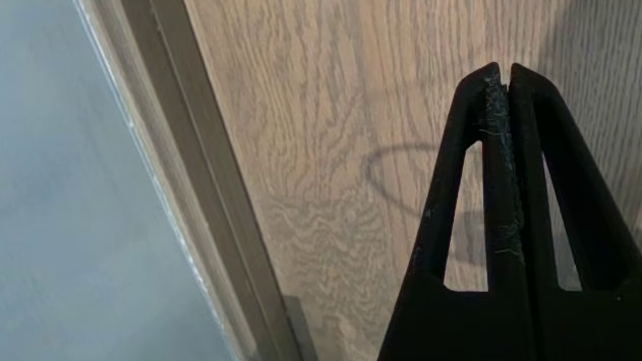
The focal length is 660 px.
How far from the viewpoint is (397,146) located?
0.51 metres

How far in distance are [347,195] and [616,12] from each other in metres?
0.27

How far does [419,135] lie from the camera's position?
0.50m

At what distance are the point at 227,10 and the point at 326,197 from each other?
185 mm

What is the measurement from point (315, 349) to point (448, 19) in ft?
1.48

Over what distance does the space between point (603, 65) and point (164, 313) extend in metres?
0.37

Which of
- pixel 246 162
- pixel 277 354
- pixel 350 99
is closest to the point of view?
pixel 350 99

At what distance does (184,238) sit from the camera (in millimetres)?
546

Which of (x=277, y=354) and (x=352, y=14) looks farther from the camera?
(x=277, y=354)

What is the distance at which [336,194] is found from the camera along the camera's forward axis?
0.57 meters

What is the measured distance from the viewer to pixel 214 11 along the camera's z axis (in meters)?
0.47

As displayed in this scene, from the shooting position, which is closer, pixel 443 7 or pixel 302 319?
pixel 443 7

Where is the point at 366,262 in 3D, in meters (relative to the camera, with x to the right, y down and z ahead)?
(0.045, 0.076, 0.627)

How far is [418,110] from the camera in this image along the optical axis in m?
0.48

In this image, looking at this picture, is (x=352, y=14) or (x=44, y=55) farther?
(x=352, y=14)

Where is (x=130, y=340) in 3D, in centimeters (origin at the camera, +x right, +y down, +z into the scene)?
(-12.8, 11.0, 50.5)

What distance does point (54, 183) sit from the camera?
16.29 inches

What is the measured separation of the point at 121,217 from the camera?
1.563 feet

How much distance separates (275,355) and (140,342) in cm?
21.0

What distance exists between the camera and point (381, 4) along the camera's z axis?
42.8cm

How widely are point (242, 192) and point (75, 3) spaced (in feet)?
0.75

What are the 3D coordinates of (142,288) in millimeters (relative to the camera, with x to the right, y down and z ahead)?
(-122, 75, 511)

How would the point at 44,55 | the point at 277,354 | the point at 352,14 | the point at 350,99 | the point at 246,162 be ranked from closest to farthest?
the point at 44,55, the point at 352,14, the point at 350,99, the point at 246,162, the point at 277,354
